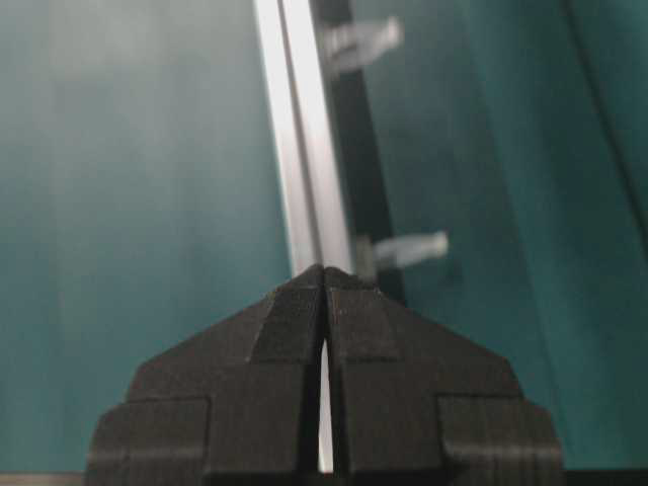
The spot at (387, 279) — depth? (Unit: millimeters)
It's roughly 360 millimeters from the lens.
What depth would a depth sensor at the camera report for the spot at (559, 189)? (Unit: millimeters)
345 millimeters or so.
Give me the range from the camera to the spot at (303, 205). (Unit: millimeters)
Estimated at 322 millimeters.
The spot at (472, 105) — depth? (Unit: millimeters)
The spot at (472, 105) sits about 369 millimeters away.
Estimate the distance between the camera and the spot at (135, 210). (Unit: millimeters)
Estimated at 391 millimeters.
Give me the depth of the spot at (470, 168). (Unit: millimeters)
The camera is 362 millimeters from the spot at (470, 168).
